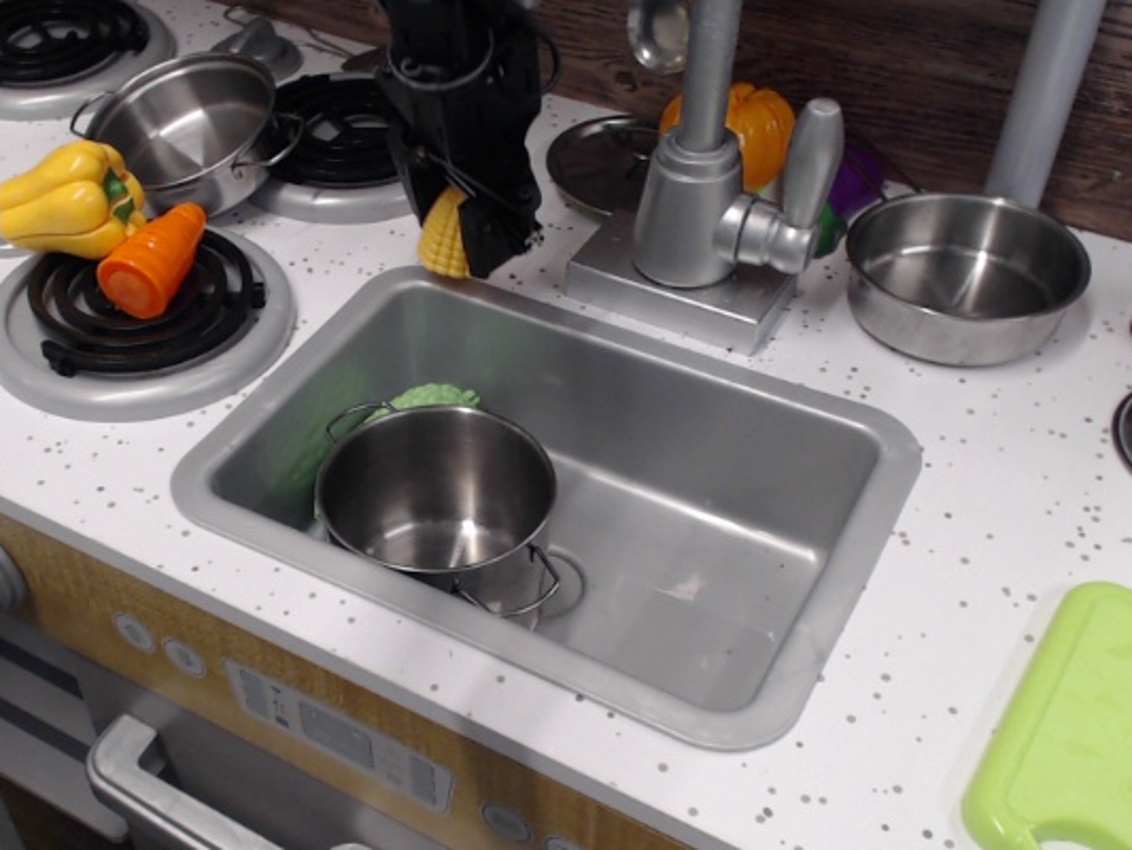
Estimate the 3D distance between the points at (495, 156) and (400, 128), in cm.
5.3
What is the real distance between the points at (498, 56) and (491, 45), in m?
0.004
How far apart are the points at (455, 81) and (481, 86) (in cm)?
1.0
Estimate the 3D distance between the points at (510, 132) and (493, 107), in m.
0.019
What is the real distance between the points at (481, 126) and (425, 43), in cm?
4.9
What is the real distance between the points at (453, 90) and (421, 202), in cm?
10.7
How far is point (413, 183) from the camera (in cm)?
56.6
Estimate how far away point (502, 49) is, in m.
0.484
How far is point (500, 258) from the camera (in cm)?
56.9
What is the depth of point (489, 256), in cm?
54.7
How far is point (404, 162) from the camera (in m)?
0.556
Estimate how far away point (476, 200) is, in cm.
53.2
